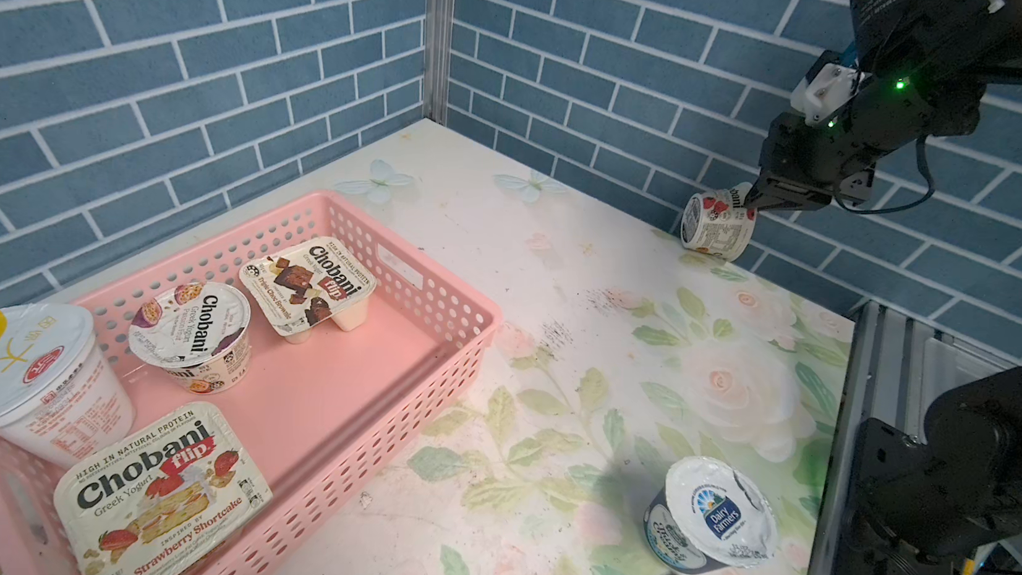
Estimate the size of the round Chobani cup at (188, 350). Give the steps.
Actual size ≈ 9.1 cm
Edge pixels: (188, 284), (188, 389)
Apparent size = 389 − 284 = 105 px
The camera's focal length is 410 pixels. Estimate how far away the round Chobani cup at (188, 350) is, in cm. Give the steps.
Distance from the camera = focal length × actual size ÷ apparent size = 410 × 9.1 ÷ 105 = 35.5 cm
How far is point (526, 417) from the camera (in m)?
0.393
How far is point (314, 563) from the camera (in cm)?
30.5
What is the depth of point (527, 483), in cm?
35.6
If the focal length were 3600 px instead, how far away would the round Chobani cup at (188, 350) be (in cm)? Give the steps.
Distance from the camera = focal length × actual size ÷ apparent size = 3600 × 9.1 ÷ 105 = 312.0 cm
